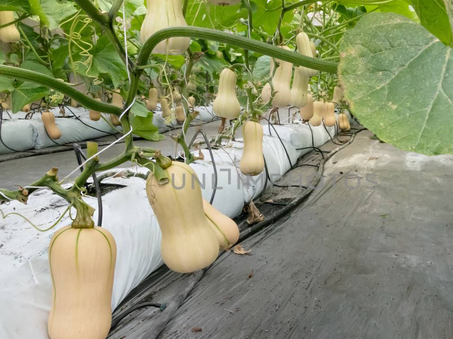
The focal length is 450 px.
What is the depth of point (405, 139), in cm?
42.7
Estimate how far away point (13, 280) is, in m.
0.88
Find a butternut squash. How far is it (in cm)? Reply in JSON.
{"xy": [81, 287], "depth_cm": 66.7}
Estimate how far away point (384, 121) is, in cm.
44.1
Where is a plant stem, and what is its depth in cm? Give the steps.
Location: (234, 42)
Opposite edges: (150, 36), (336, 63)
Size in the image = sqrt((336 - 150)^2 + (63 - 36)^2) = 188 px
Physical size ≈ 22.4 cm
Distance from the camera = focal length * physical size / size in the image = 450 * 22.4 / 188 = 53.6 cm
